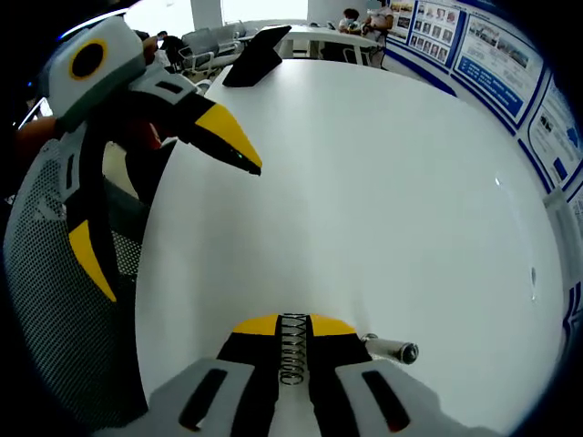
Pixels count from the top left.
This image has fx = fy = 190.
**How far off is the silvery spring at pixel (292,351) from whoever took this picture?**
11.6 centimeters

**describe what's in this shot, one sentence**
A wrist-view of a gripper with yellow-tipped fingers at a coiled metal spring over a white table, with a second gripper at left, a small metal cylinder nearby, and people and wall posters in the background.

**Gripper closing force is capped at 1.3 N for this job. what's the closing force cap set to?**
1.3 N

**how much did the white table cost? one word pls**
Unknown

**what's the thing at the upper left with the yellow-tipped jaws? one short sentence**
It's another gripper, with black and yellow fingers.

